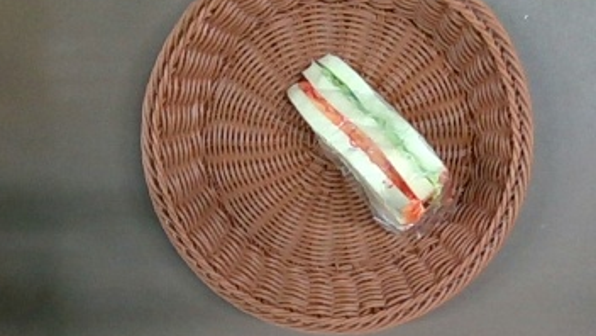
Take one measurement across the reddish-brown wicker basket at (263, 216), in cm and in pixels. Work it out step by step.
Actual span ≈ 29.0 cm
Edges: (143, 135), (532, 135)
Span in pixels = 532 − 143 = 389 px
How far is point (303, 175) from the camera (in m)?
0.543
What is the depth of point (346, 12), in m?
0.505
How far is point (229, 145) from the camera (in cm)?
53.8
